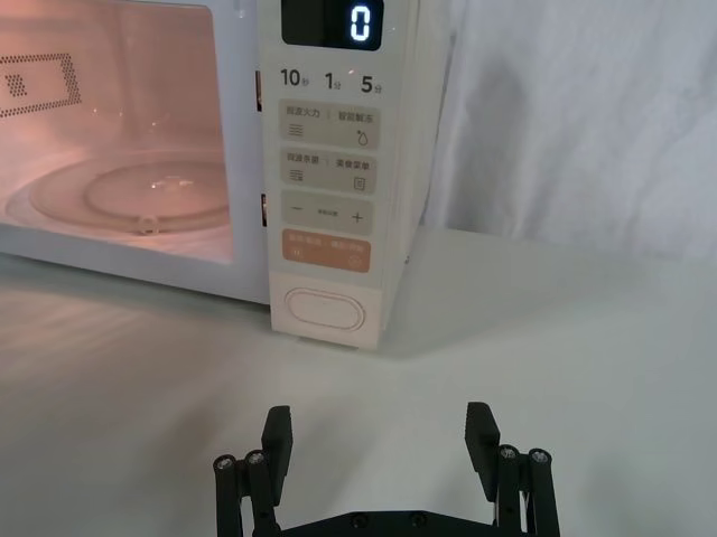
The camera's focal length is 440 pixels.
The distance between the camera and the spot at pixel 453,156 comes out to 575 millimeters.
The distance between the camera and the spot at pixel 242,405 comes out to 283 millimeters.
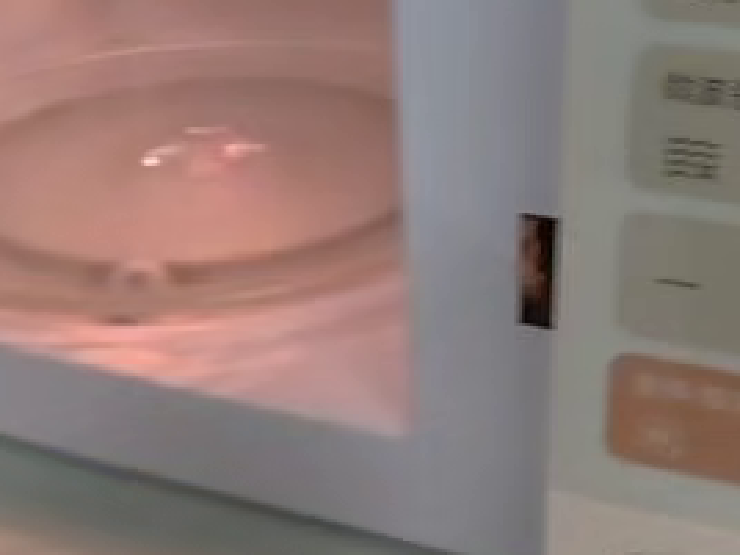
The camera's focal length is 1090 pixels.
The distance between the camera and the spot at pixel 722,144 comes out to 161 millimeters.
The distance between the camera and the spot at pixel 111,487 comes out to 317 millimeters.
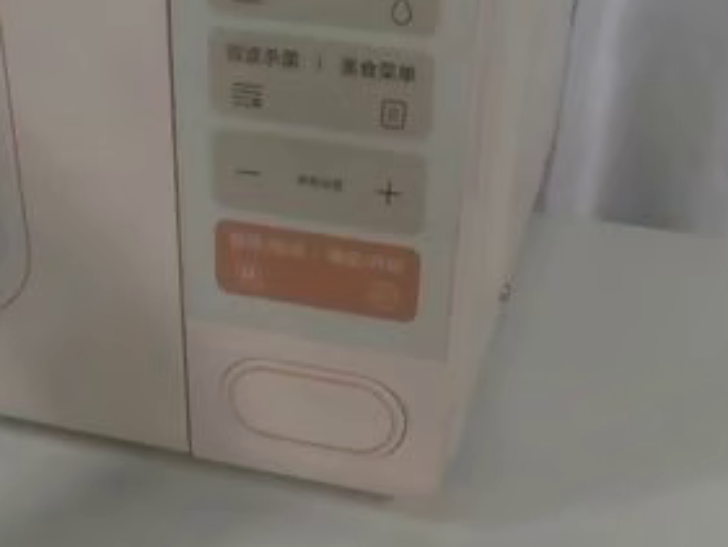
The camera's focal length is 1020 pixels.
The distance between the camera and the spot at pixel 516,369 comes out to 406 millimeters.
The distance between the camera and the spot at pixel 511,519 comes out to 328 millimeters.
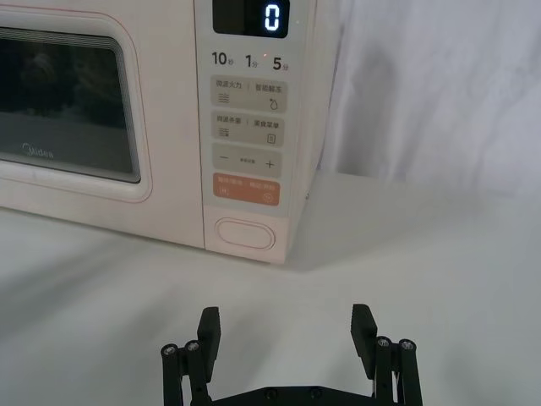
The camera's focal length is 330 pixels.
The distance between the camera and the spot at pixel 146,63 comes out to 251 millimeters.
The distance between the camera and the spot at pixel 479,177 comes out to 569 millimeters.
